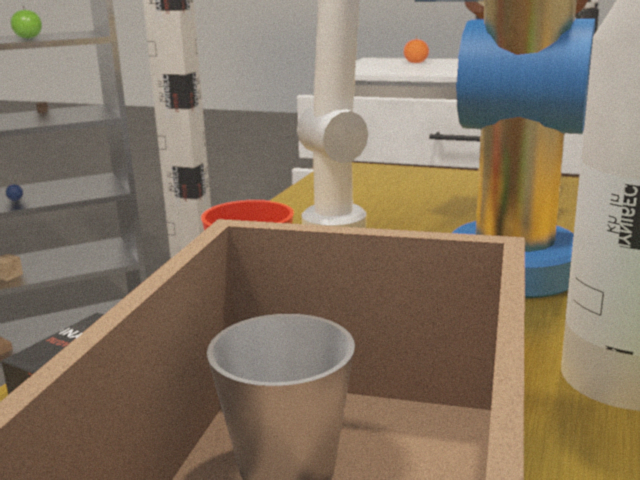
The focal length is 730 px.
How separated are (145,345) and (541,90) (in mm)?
382

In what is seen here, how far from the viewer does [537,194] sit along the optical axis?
635 mm

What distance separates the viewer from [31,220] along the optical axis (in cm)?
304.3

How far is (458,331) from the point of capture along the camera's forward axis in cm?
46.6

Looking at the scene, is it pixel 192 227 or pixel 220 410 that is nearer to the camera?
pixel 220 410

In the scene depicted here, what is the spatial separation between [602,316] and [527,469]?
0.372 ft

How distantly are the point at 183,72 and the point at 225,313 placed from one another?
4.943ft

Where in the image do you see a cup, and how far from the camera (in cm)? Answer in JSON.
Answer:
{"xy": [283, 412], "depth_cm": 37.8}

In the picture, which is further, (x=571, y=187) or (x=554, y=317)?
(x=571, y=187)

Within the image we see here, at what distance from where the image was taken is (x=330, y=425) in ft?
1.305

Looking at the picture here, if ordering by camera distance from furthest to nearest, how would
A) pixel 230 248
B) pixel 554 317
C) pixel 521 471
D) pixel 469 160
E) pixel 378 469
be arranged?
pixel 469 160
pixel 554 317
pixel 230 248
pixel 378 469
pixel 521 471

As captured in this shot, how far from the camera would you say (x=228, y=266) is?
488mm

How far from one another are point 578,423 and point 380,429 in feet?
0.417

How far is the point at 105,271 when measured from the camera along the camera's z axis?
6.390ft

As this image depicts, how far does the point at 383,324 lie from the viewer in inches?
18.83

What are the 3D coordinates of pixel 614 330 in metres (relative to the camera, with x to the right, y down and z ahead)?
(0.188, 0.058, 0.470)

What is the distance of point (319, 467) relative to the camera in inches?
16.00

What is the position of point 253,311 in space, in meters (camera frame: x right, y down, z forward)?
(-0.045, 0.049, 0.500)
